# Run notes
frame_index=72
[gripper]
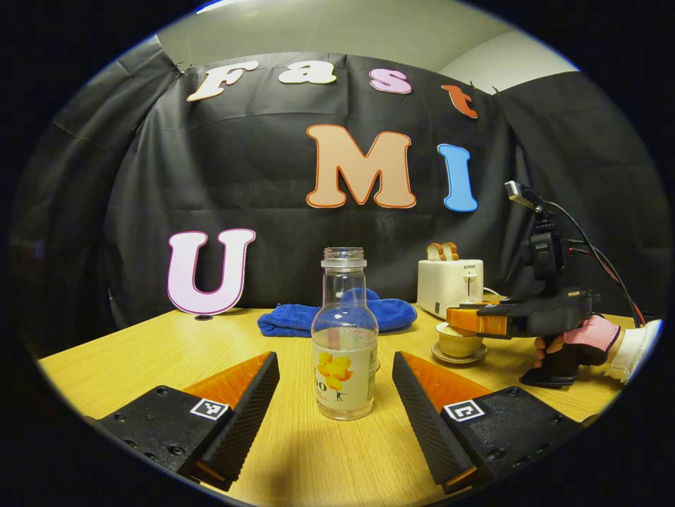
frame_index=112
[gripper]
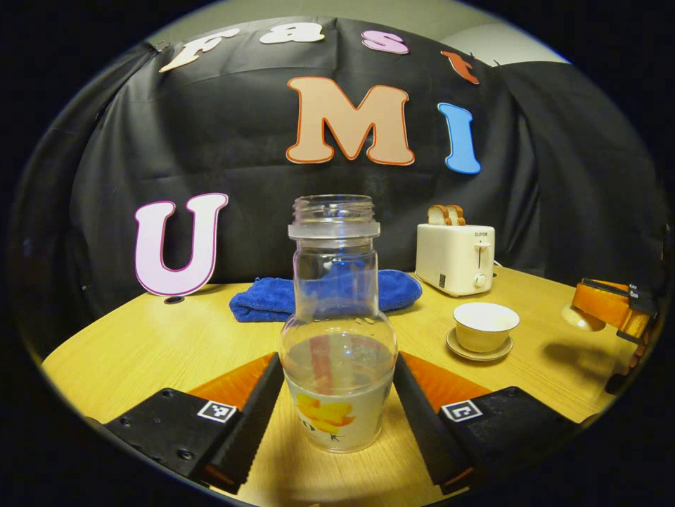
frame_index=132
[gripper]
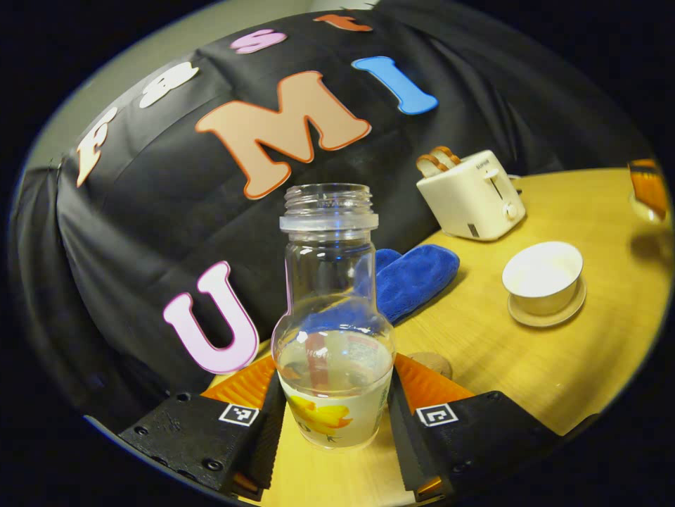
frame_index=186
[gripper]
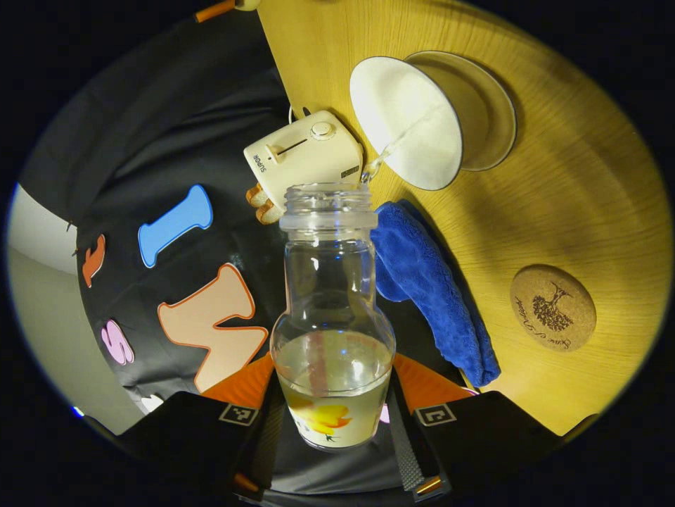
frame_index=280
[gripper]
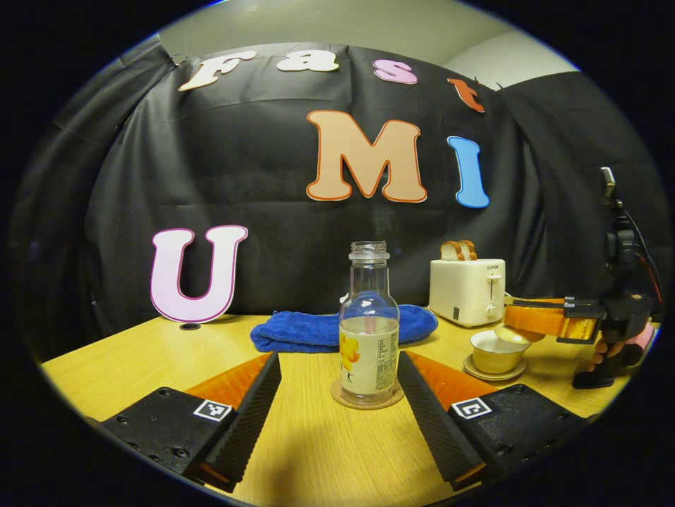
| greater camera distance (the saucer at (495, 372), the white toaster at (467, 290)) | white toaster |
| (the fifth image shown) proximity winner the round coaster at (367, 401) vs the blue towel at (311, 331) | round coaster |
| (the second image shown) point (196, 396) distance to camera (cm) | 6.7 |
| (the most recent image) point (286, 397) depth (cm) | 20.1 |
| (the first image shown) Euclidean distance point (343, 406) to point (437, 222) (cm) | 66.6 |
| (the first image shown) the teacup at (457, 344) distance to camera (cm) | 24.5 |
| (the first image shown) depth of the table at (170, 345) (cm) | 30.1 |
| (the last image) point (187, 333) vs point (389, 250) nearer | point (187, 333) |
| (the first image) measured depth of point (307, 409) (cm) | 18.6 |
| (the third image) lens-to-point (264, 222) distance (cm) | 48.6 |
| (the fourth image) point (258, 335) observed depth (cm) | 42.9 |
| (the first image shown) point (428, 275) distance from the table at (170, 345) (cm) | 62.2 |
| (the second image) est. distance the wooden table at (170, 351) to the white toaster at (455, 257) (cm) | 51.0 |
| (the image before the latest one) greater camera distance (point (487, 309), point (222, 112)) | point (222, 112) |
